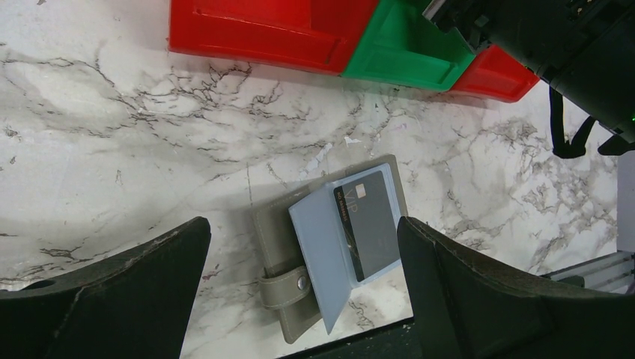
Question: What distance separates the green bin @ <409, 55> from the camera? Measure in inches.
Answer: 10.0 in, roughly.

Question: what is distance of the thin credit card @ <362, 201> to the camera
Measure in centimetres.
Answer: Maybe 27.7 cm.

